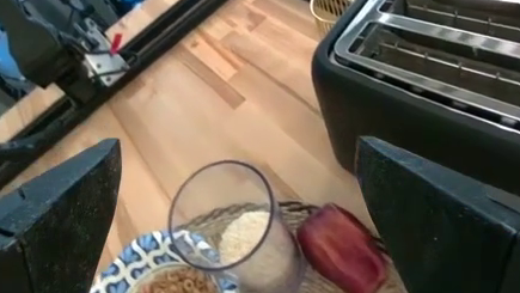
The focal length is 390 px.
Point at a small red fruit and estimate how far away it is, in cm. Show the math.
Location: (344, 256)
Edge pixels: (322, 274), (366, 230)
Apparent size = √((366 - 322)² + (274 - 230)²) = 62 px
True size ≈ 5.4 cm
Depth = focal length × true size / apparent size = 390 × 5.4 / 62 = 34.0 cm
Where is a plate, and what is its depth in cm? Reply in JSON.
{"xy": [150, 255], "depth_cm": 42.9}
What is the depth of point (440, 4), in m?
0.297
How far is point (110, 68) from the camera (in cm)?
68.4
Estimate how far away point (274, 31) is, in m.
0.621
